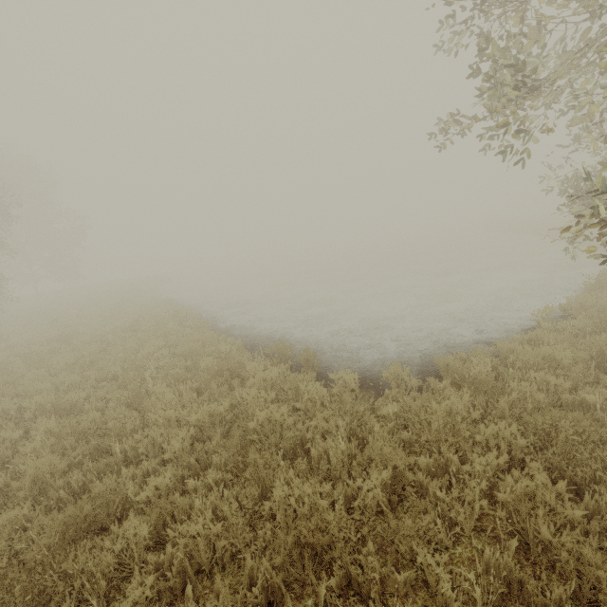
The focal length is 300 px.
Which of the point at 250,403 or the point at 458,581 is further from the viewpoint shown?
the point at 250,403

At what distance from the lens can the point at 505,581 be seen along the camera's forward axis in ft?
8.32

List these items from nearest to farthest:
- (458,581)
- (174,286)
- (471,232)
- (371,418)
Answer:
(458,581) → (371,418) → (174,286) → (471,232)

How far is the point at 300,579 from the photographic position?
2785 millimetres

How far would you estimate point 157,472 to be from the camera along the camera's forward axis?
4.09 meters

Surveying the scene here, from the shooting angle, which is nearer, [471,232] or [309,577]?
[309,577]

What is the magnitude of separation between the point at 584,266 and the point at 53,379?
20.6 metres

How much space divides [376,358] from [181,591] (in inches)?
219

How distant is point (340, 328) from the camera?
33.4ft

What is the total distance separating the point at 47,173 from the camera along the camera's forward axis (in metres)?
34.7

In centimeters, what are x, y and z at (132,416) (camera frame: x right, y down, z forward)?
(-317, 210, 562)

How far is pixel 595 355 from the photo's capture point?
5.33 metres

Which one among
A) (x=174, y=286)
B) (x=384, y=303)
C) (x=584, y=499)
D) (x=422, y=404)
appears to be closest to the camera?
(x=584, y=499)

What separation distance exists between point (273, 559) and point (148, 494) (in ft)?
5.91

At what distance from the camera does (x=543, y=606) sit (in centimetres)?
227

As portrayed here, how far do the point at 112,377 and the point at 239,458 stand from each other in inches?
222

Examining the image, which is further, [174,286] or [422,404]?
[174,286]

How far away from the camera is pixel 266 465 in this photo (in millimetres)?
3971

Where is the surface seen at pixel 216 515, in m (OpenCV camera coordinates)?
(-1.00, 2.44, 3.50)

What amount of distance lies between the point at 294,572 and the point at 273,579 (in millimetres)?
328

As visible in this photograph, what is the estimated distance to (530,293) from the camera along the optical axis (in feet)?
36.7

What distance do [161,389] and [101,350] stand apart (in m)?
6.34
